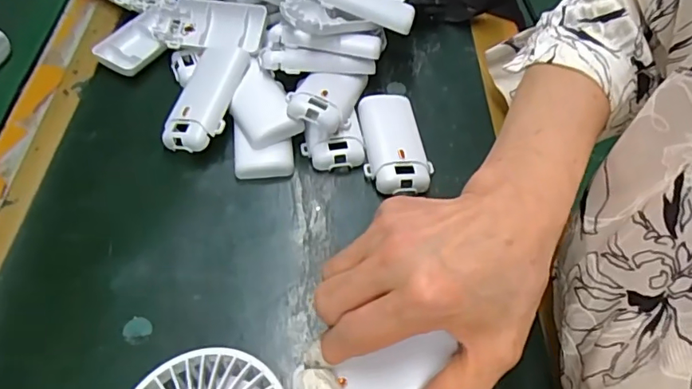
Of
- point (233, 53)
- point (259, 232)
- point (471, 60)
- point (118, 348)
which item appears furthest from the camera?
point (471, 60)

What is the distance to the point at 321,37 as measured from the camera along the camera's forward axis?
15.94 inches

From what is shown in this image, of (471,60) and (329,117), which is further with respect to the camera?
(471,60)

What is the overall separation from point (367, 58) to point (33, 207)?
0.883ft

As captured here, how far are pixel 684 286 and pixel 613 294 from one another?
33 millimetres

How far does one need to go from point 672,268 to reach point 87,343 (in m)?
0.31

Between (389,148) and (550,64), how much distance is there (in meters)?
0.14

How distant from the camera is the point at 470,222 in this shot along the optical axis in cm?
23.2

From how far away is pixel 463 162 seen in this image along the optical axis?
397mm

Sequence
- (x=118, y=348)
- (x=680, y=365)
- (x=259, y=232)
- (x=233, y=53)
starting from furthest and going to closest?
(x=233, y=53) → (x=259, y=232) → (x=118, y=348) → (x=680, y=365)

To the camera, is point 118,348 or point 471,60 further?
point 471,60

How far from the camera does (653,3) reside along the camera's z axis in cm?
28.2

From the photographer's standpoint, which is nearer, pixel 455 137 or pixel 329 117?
pixel 329 117

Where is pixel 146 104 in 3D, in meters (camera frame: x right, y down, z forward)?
(-0.165, -0.075, 0.418)

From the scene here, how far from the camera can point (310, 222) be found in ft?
1.17

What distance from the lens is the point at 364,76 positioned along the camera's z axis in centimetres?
42.0

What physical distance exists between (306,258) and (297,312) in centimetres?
3.8

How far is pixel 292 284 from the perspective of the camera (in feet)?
1.08

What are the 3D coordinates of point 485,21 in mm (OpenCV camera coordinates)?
(137, -169, 497)

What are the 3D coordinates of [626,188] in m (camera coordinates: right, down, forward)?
(0.139, -0.003, 0.250)

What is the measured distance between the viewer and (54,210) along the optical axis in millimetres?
355

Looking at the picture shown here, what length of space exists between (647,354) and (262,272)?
220 mm

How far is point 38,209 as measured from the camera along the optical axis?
35.3 centimetres
